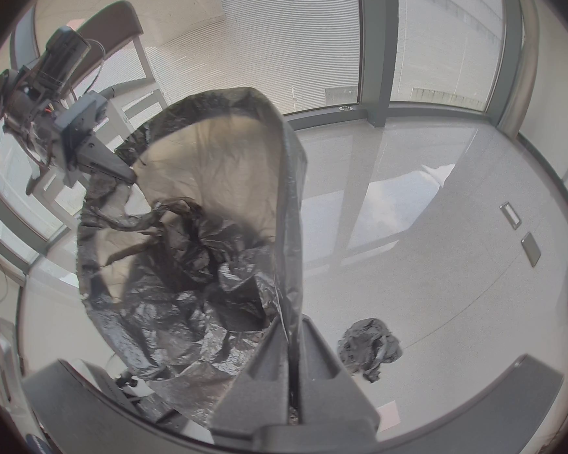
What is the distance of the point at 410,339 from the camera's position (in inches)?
10.18

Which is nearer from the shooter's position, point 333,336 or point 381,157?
point 333,336

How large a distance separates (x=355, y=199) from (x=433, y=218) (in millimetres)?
252

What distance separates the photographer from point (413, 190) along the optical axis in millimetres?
458

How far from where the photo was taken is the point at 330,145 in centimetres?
64.0

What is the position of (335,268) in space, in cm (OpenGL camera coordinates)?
(12.1, -9.7, -37.9)

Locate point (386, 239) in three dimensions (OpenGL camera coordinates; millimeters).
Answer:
(267, -31, -393)

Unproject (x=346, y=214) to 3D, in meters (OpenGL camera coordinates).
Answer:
(0.176, 0.034, -0.453)

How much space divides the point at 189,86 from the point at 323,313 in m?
0.950

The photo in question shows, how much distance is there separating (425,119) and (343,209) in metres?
0.951

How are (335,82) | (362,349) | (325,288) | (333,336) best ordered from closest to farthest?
(362,349)
(333,336)
(325,288)
(335,82)

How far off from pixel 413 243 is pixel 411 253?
0.031m

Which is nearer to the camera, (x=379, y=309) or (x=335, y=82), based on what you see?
(x=379, y=309)

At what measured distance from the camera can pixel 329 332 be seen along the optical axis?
307 mm

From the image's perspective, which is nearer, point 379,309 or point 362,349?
point 362,349

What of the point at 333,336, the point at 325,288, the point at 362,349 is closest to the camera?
the point at 362,349

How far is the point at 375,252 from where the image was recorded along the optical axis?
380mm

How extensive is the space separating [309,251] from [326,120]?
26.01 inches

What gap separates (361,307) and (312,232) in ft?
0.720

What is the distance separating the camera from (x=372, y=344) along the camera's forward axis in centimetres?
17.1

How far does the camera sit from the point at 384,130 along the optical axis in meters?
0.670

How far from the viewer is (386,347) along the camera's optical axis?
0.531ft

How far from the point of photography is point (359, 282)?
351 millimetres
